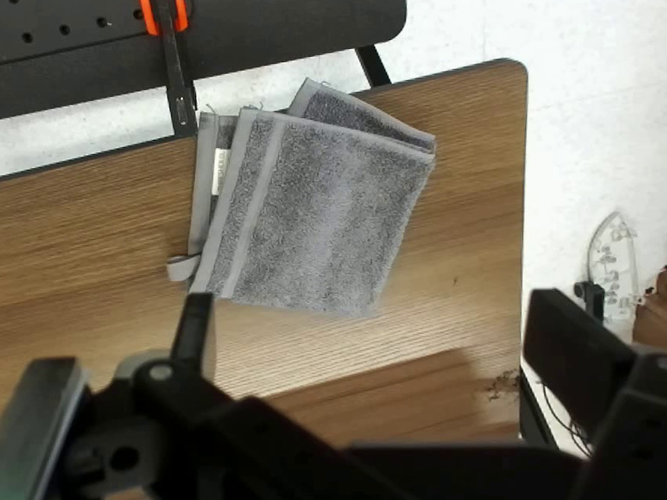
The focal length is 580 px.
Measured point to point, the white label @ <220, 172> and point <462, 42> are 0.829 meters apart.
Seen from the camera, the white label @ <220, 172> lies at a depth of 0.450 meters.
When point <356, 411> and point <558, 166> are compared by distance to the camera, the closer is point <356, 411>.
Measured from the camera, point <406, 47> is 1.109 meters away.
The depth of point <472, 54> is 1.147 meters.
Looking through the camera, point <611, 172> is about 1.333 meters away.
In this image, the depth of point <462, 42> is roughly 1.132 meters.
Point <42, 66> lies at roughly 0.392 meters from the camera.
